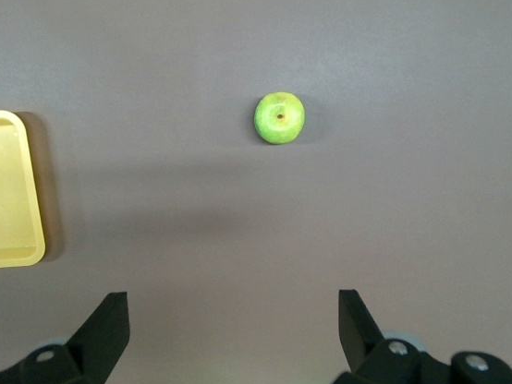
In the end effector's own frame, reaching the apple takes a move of 4.5 centimeters to the right, 9.0 centimeters up and 36.9 centimeters forward.
